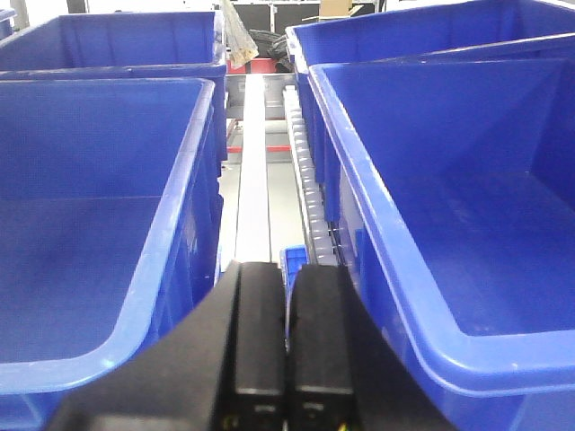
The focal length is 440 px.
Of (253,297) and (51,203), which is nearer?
(253,297)

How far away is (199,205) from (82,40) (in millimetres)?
762

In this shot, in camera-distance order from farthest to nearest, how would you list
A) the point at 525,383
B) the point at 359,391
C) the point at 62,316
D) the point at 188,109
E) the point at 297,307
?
the point at 188,109 → the point at 62,316 → the point at 525,383 → the point at 297,307 → the point at 359,391

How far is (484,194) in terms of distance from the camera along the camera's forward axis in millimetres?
614

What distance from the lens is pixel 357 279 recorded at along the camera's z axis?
35.5 centimetres

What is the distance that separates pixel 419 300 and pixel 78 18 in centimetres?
99.3

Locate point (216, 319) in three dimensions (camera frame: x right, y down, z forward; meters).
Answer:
(-0.013, 0.025, 0.091)

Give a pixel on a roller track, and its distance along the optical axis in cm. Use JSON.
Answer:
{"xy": [301, 171], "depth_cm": 70.6}

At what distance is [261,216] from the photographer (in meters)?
0.57

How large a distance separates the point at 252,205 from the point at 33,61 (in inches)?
20.89

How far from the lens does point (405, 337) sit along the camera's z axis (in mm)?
231

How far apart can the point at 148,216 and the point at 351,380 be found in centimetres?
53.0

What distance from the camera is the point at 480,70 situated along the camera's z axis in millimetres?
585

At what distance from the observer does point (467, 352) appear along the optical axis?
0.18 metres

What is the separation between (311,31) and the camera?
2.996 feet

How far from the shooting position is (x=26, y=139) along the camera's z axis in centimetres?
56.9

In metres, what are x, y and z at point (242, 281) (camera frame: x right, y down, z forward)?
(-0.009, 0.021, 0.108)

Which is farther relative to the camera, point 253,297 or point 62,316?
point 62,316
